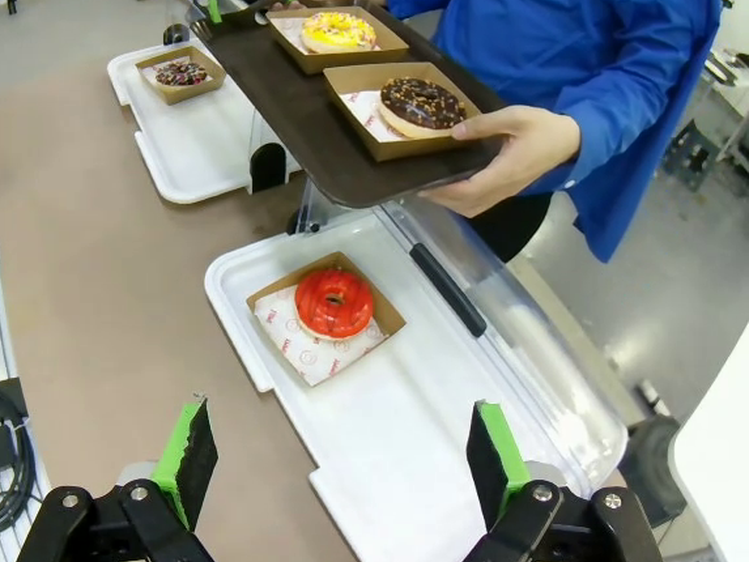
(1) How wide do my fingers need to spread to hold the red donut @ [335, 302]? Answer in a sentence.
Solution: Edge to edge, the red donut @ [335, 302] spans 0.088 m.
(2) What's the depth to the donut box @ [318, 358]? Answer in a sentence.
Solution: Along the camera's viewing axis, the donut box @ [318, 358] is 0.530 m out.
